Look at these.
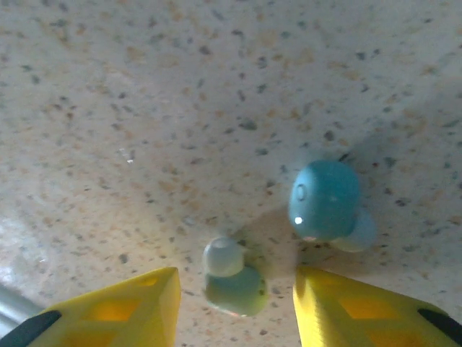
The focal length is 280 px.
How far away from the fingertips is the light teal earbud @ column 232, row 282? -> roughly 3 mm
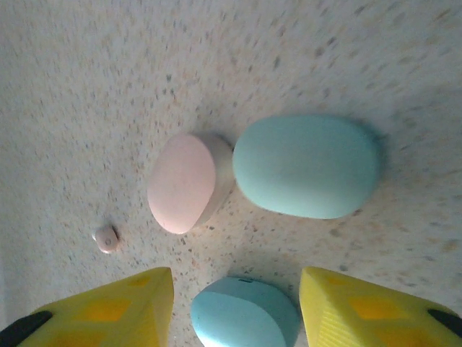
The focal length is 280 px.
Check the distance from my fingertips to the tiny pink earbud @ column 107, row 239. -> roughly 166 mm
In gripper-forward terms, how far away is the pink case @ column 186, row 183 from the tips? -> roughly 60 mm
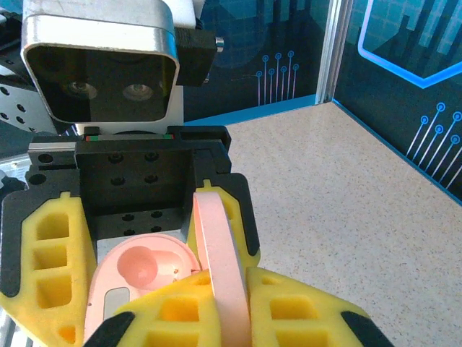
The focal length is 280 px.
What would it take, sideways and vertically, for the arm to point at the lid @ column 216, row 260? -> 5 mm to the left / 19 mm up
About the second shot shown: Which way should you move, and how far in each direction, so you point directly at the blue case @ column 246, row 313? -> 5 mm to the right / 49 mm down
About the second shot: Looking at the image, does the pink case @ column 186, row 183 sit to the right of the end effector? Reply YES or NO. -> NO
